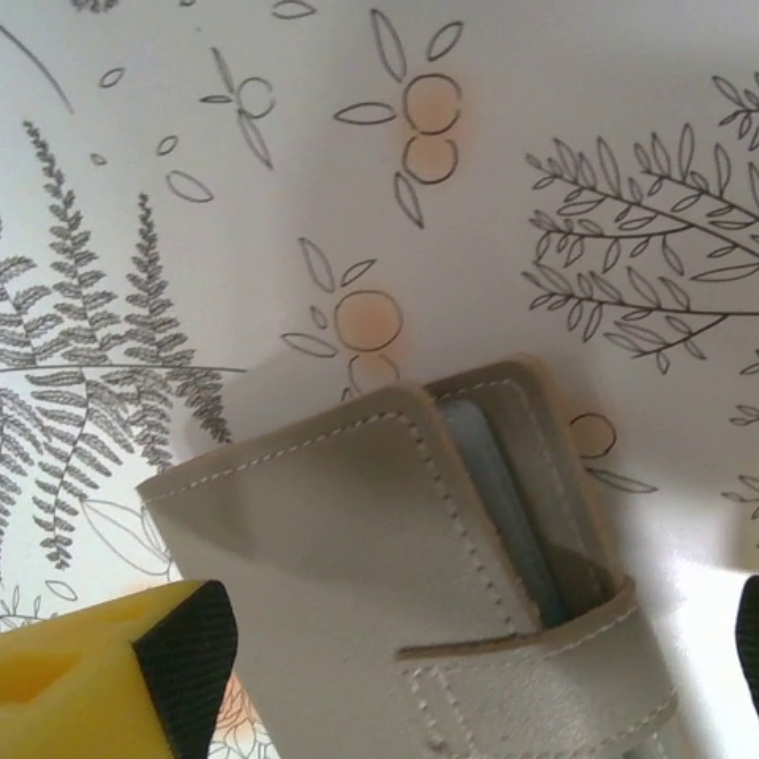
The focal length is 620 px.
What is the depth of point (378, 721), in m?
0.11
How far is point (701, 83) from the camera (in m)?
0.09
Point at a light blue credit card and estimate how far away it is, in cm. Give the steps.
Location: (495, 483)
Edge pixels: (456, 398), (560, 622)
Size in pixels = sqrt((560 - 456)^2 + (622 - 398)^2) = 247 px
Actual size ≈ 3.8 cm
Depth = focal length * actual size / size in pixels = 620 * 3.8 / 247 = 9.5 cm
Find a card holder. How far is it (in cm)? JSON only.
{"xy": [386, 554], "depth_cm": 9.4}
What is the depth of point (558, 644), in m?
0.09
